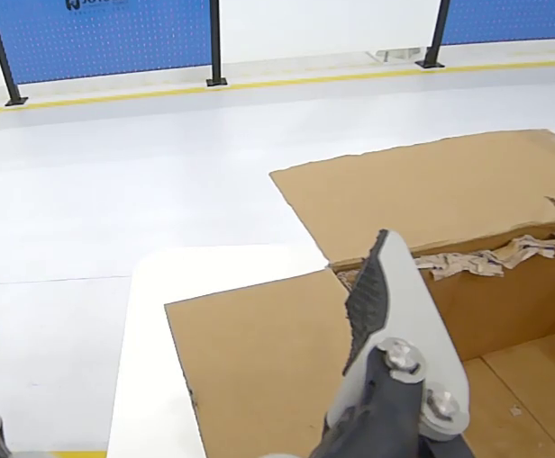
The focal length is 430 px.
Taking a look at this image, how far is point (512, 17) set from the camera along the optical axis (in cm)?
311.2

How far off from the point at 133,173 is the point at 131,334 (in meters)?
1.69

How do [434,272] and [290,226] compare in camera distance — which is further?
[290,226]

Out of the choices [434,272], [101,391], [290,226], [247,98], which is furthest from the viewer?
[247,98]

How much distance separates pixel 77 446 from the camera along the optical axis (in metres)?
0.98

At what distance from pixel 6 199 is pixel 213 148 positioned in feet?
3.50

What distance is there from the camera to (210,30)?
2.71 m

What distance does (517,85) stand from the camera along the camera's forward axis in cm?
304.7

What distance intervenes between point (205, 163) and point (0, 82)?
1732mm

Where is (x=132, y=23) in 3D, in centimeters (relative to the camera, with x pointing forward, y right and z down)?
(256.3, -88.3, -131.3)

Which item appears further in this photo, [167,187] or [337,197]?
[167,187]

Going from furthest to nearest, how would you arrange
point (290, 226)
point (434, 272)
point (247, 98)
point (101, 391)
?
point (247, 98)
point (290, 226)
point (101, 391)
point (434, 272)

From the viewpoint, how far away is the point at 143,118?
253.4 centimetres

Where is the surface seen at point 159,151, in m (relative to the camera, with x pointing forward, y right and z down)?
(2.191, -0.597, -0.406)

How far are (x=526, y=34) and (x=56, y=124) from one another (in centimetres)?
311.8

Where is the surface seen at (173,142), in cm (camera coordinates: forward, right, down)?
(227.9, -54.5, -46.8)

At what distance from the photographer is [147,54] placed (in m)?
2.70

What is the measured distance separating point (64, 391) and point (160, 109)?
6.512ft

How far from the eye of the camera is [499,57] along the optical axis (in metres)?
3.46

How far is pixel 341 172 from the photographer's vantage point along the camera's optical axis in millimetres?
409

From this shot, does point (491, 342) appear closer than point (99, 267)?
Yes

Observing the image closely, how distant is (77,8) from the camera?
2.42m

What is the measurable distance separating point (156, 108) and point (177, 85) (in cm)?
39.1
